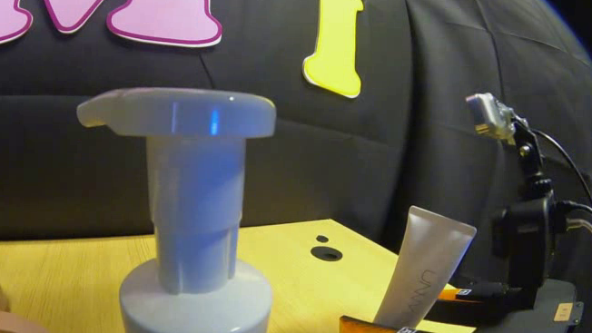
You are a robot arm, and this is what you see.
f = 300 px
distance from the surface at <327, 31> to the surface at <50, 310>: 24.5 in.
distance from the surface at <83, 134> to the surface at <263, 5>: 13.5 in.
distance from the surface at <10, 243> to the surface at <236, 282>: 17.5 in.
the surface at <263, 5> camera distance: 15.6 in.
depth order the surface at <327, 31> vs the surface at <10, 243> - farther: The surface at <327, 31>.
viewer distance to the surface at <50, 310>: 7.3 in.
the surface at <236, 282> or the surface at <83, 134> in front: The surface at <236, 282>.
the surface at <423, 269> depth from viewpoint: 8.7 in.
